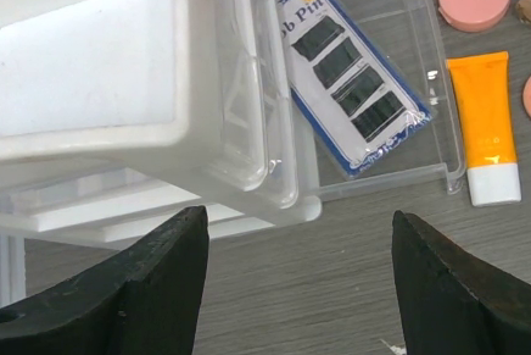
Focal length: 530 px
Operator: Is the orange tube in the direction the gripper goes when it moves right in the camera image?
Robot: Yes.
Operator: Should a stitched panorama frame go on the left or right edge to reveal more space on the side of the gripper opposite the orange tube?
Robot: Left.
